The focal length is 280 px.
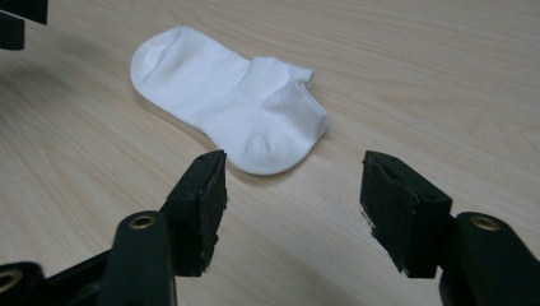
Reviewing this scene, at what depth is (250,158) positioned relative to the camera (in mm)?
180

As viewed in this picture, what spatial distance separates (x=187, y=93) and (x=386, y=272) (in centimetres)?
18.5

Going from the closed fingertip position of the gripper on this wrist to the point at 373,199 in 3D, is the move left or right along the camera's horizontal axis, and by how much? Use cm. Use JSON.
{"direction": "right", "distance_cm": 2.5}

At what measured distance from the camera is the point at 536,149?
17.1cm

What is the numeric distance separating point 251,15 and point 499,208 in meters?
0.266

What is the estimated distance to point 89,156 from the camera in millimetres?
197

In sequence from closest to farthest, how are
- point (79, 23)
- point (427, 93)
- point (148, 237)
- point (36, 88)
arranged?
1. point (148, 237)
2. point (427, 93)
3. point (36, 88)
4. point (79, 23)

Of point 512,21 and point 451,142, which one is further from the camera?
point 512,21

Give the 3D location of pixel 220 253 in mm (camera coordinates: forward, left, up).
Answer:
(150, 26, -54)

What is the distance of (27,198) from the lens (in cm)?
18.0

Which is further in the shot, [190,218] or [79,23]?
[79,23]

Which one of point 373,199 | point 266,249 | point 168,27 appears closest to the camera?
point 373,199

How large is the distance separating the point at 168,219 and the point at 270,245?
9.1 cm

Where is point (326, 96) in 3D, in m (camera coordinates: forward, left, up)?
(0.213, -0.044, 0.043)

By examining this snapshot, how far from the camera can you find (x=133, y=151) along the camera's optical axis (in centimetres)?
19.6

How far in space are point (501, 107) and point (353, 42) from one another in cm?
12.4

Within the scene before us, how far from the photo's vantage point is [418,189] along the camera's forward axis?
0.233 feet

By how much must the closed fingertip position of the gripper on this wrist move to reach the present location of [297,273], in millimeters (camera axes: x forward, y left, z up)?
(29, -5, -55)

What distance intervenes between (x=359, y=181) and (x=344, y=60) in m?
0.118

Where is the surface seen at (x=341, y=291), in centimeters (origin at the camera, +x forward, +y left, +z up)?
(13.4, -3.5, -6.8)

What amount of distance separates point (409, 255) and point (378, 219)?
0.016 meters

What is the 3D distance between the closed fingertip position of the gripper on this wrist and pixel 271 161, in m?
0.068

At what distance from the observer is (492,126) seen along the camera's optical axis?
184 mm

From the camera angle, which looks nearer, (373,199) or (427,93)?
(373,199)

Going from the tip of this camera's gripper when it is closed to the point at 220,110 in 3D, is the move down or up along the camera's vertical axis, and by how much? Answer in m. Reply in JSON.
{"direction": "up", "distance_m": 0.038}

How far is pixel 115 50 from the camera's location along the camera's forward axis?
10.78 inches

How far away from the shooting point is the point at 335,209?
0.159 metres
